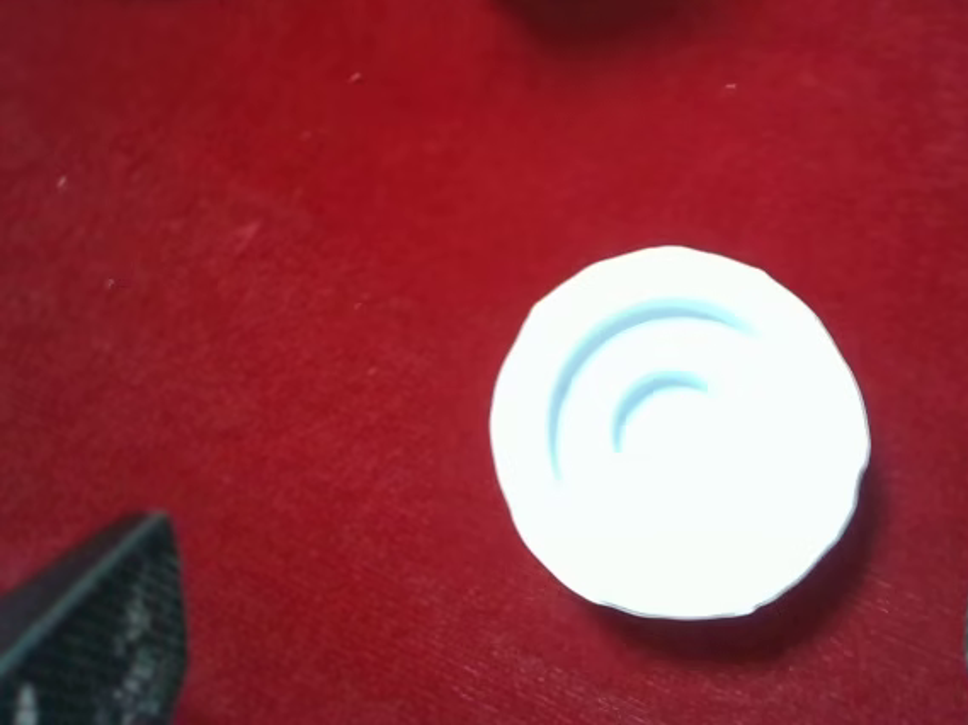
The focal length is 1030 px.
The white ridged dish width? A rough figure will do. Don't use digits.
ten centimetres
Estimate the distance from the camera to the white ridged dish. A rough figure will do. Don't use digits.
thirty centimetres
